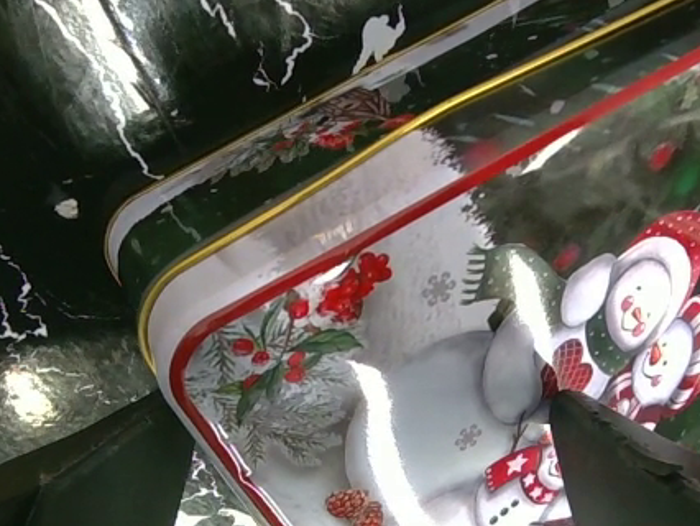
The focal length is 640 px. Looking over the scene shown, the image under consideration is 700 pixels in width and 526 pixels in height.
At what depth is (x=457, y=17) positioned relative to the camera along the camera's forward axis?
16.9cm

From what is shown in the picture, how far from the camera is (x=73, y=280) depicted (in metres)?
0.150

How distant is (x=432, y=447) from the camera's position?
12.9 centimetres

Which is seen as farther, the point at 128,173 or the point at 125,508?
the point at 128,173

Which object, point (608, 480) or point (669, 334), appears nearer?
point (608, 480)

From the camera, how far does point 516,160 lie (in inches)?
4.29

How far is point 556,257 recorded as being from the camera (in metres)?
0.123

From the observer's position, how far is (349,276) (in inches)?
4.13

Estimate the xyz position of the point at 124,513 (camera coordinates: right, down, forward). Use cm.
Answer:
(-3.7, 4.2, 10.5)

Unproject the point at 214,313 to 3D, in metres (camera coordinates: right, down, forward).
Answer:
(-0.021, 0.008, 0.100)

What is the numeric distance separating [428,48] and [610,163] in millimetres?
60

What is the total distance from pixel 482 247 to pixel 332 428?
0.139 ft

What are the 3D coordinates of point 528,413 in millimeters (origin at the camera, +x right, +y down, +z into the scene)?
(40, 33, 138)

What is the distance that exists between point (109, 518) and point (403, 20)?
0.423 feet

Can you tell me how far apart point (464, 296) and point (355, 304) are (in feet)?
0.072

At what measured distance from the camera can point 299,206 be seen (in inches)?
4.37

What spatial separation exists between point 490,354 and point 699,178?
0.191ft

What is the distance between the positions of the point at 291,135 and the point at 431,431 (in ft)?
0.224

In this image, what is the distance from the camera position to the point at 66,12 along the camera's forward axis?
131 millimetres

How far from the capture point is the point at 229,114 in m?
0.152

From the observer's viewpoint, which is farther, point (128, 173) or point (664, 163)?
point (128, 173)
